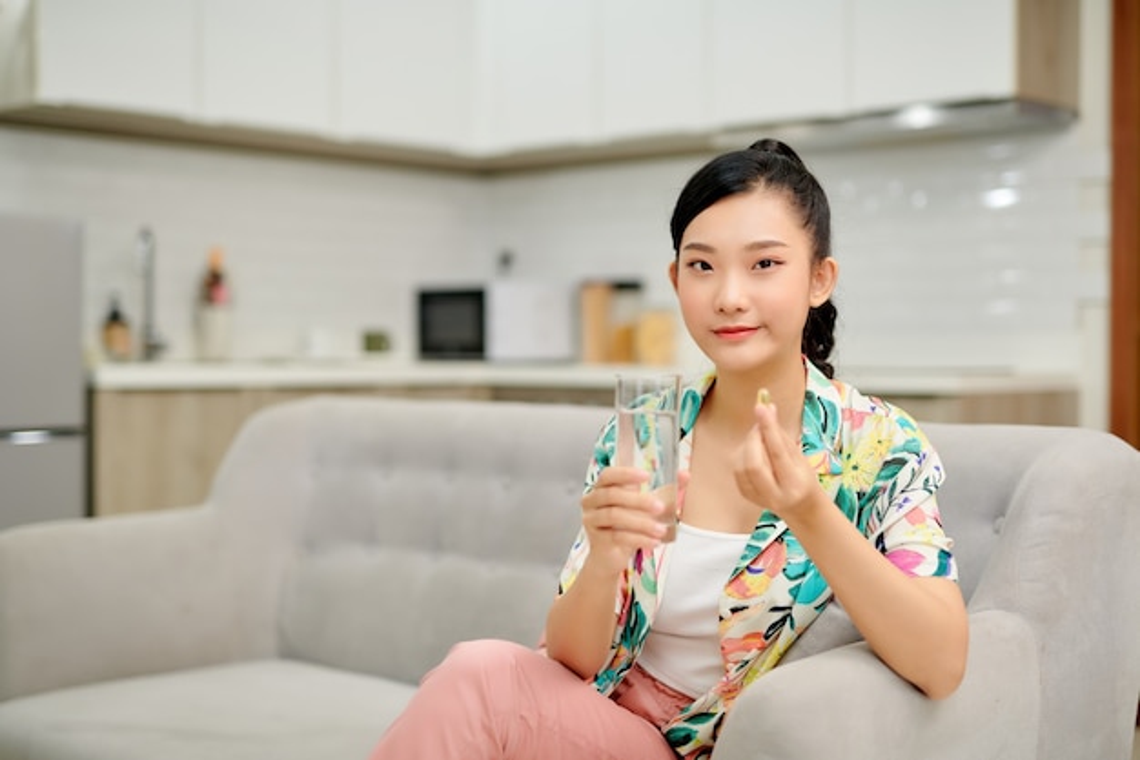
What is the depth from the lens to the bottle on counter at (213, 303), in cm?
505.9
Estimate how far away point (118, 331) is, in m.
4.734
